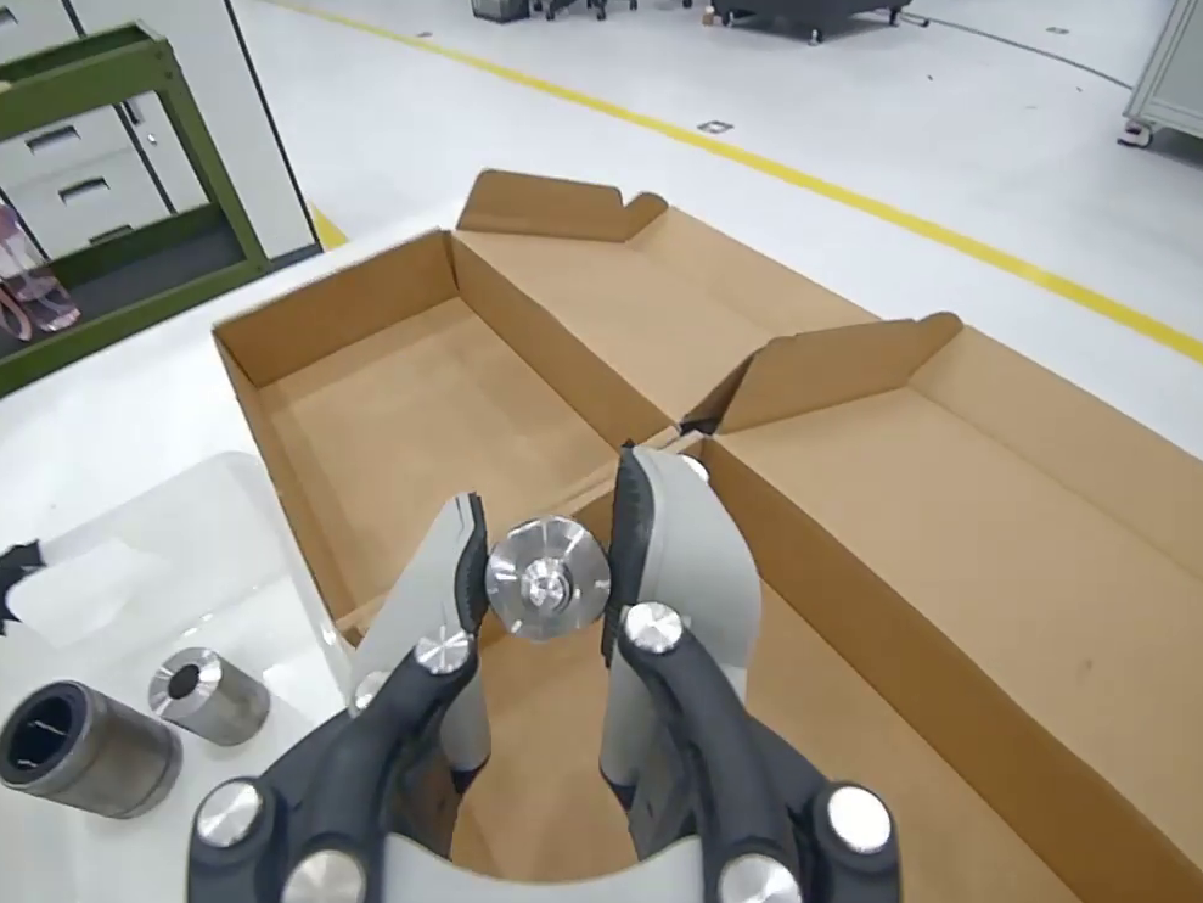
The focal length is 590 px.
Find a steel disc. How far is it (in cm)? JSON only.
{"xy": [546, 587], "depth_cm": 10.9}
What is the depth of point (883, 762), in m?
0.272
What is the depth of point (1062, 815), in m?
0.219
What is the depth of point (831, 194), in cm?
183.7
